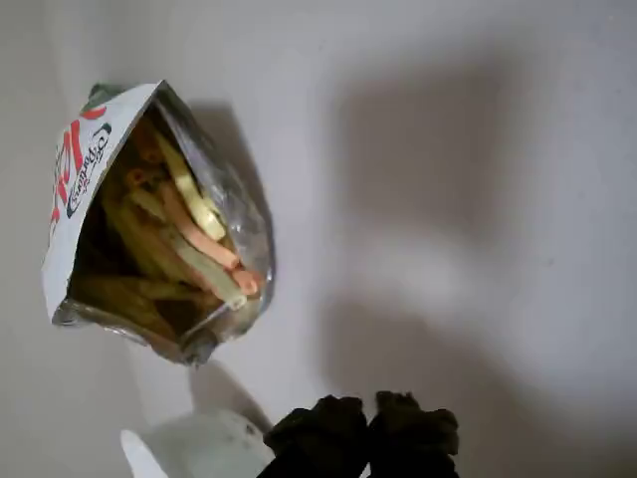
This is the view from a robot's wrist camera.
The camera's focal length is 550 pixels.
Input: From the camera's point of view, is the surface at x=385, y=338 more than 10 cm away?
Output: yes
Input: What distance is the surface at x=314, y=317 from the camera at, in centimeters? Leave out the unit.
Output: 20.9
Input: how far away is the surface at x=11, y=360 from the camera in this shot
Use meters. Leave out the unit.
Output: 0.368
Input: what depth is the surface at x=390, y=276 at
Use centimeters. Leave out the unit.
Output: 17.1
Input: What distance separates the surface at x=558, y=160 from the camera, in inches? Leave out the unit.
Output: 4.6
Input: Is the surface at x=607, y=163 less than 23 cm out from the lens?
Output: yes
